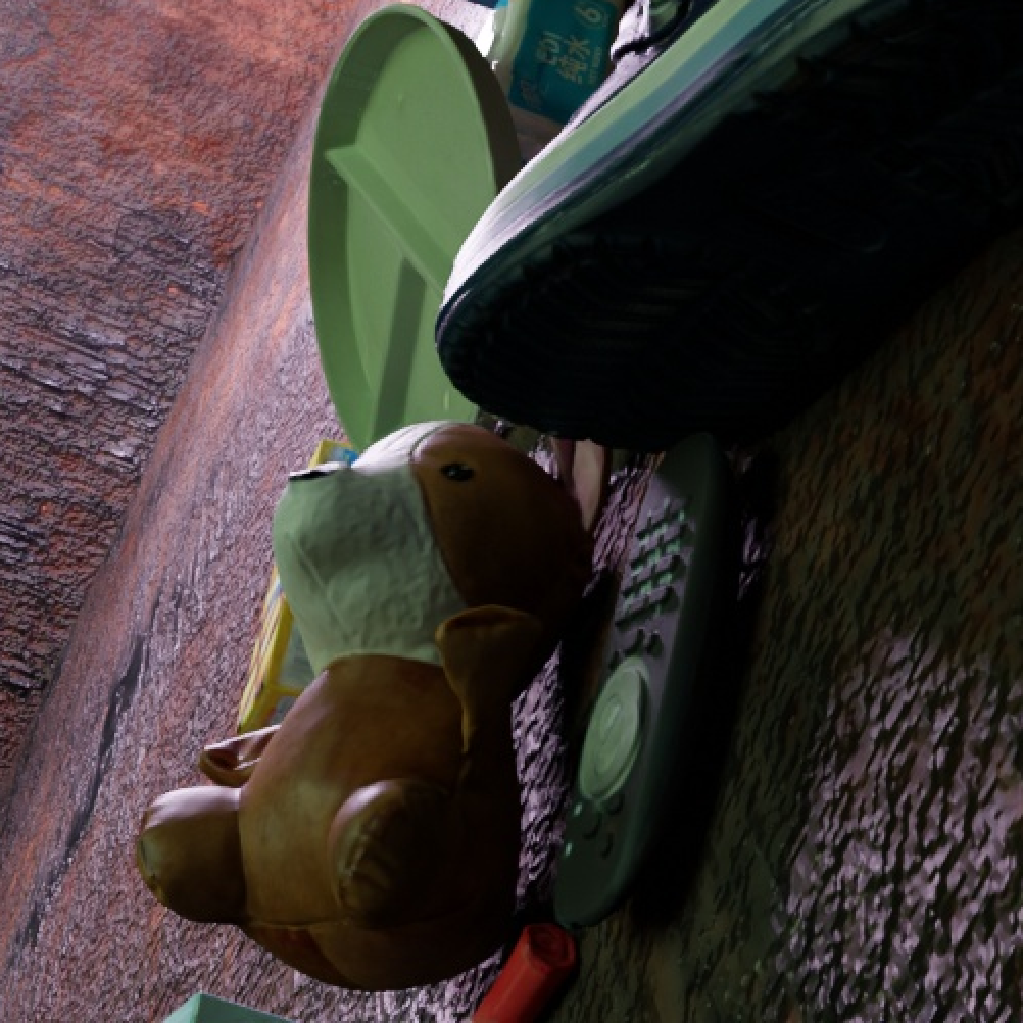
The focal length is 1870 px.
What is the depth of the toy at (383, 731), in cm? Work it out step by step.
Edge pixels: (505, 439), (282, 962)
Real size ≈ 18.2 cm
Size in pixels = √((505 - 282)² + (962 - 439)²) = 569 px
Distance from the camera = focal length · real size / size in pixels = 1870 · 18.2 / 569 = 59.8 cm
